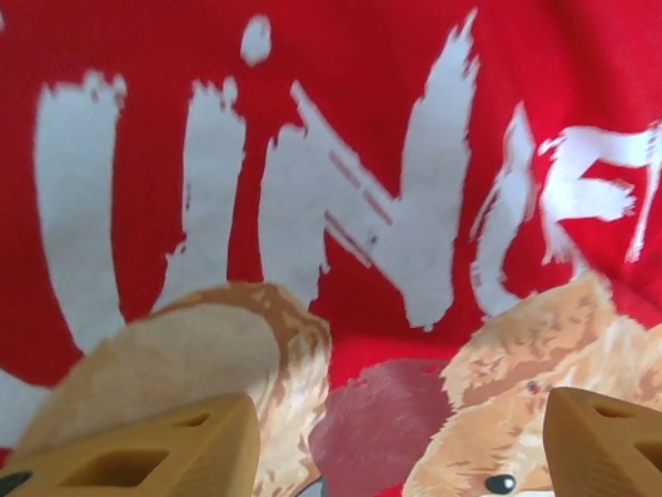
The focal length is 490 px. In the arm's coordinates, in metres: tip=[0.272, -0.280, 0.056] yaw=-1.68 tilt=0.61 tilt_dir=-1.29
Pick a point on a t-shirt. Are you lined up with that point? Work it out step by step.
T-shirt: at (443, 138)
Going straight down, the gripper lands at: (350, 370)
Error right in the picture ≈ 0.022 m
Error up in the picture ≈ 0.051 m
Picture right, in the arm's axes = (cos(yaw), sin(yaw)) = (cos(-1.68), sin(-1.68)) = (-0.109, -0.994)
Picture up, in the arm's axes = (-sin(yaw), cos(yaw)) = (0.994, -0.109)
Move = error right * picture right + error up * picture up = 0.022 * (-0.109, -0.994) + 0.051 * (0.994, -0.109) = (0.048, -0.027) m
Target = tip + move = (0.272, -0.280) + (0.048, -0.027) = (0.320, -0.307) m
Distance to move = sqrt(0.048^2 + (-0.027)^2) = 0.055 m
Lined up (within 0.02 m)? 0.055 >= 0.02, so no
